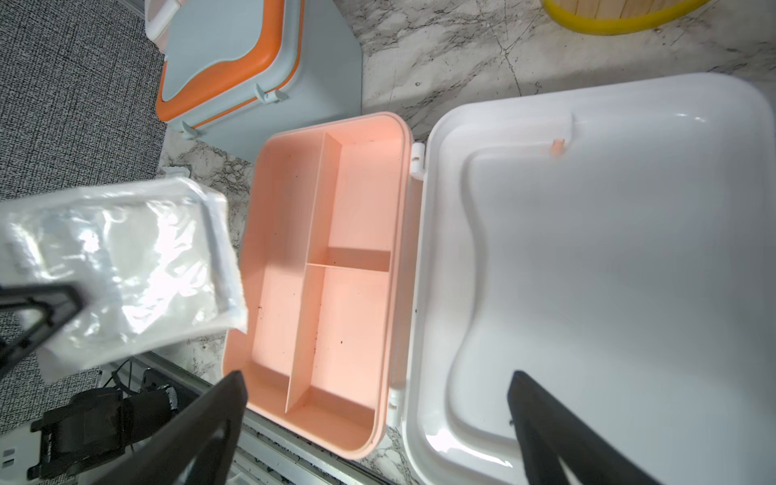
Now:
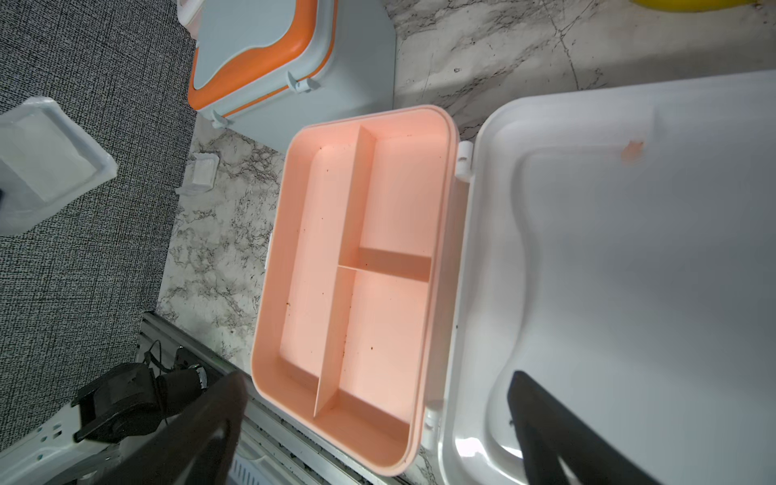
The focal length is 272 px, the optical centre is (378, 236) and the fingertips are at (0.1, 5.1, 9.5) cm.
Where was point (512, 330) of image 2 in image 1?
[465, 313]
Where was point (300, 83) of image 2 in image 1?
[269, 95]
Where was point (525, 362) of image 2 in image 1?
[480, 342]
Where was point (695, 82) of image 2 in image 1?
[605, 88]
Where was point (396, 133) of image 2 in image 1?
[358, 138]
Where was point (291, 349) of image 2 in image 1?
[263, 352]
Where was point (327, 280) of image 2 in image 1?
[298, 281]
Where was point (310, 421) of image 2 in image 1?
[282, 417]
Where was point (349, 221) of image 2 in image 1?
[317, 222]
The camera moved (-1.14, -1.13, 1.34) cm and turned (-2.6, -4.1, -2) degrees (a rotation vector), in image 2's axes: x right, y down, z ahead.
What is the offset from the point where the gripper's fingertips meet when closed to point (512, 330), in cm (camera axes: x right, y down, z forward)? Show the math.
In image 1: (465, 313)
Lens distortion: small
With the camera's turn undone = (465, 313) rotated by (2.6, 4.1, 2) degrees = (483, 305)
Parallax in x = 483 − 512 = -29 px
Pixels from centre = 483 − 378 = 105 px
Depth = (focal length × move right − pixels from centre × move ahead) ÷ parallax = (272 × (-1.14) − 105 × 1.34) ÷ (-29) = (-310.08 − 140.7) ÷ (-29) = -450.78 ÷ (-29) = 15.5 cm
Right of the camera ≈ 7.7 cm
Down from the camera ≈ 5.1 cm
Offset = (right, down, depth) − fingertips = (7.7, 5.1, 15.5) − (0.1, 5.1, 9.5) = (7.6, 0.0, 6.0) cm
Between the fingers? no
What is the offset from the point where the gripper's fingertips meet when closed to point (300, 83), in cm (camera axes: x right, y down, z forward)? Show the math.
In image 1: (269, 95)
Lens distortion: small
With the camera's turn undone = (269, 95) rotated by (2.6, 4.1, 2) degrees = (294, 79)
Parallax in x = 294 − 300 = -6 px, too small to triangulate
Estimated depth ≈ 26.0 cm
Right of the camera ≈ -7.4 cm
Down from the camera ≈ -13.6 cm
Offset = (right, down, depth) − fingertips = (-7.4, -13.6, 26.0) − (0.1, 5.1, 9.5) = (-7.5, -18.7, 16.5) cm
Between the fingers? no
